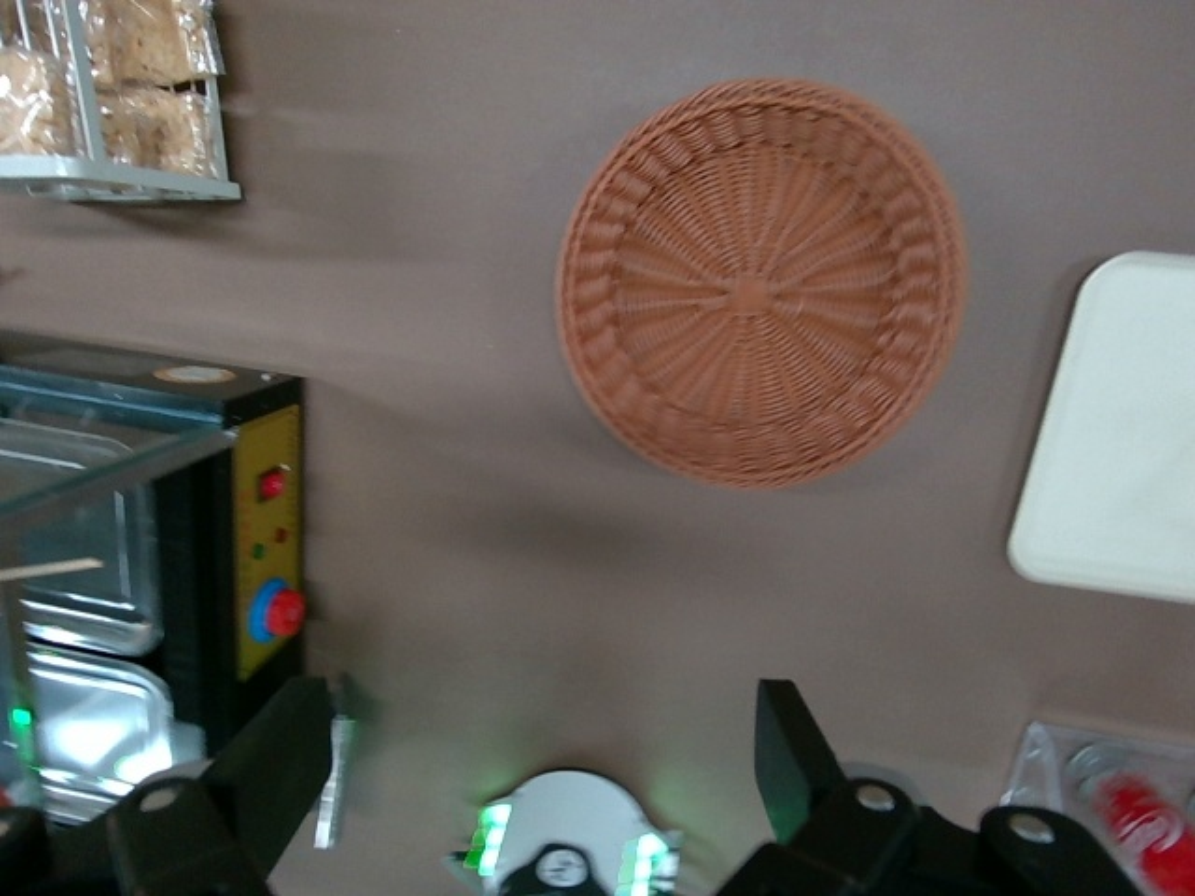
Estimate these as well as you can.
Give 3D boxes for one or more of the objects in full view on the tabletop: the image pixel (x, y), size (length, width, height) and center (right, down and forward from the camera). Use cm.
brown wicker basket: [760, 284]; [28.3, 28.1, 6.0]; [11.9, -11.8, 55.6] cm

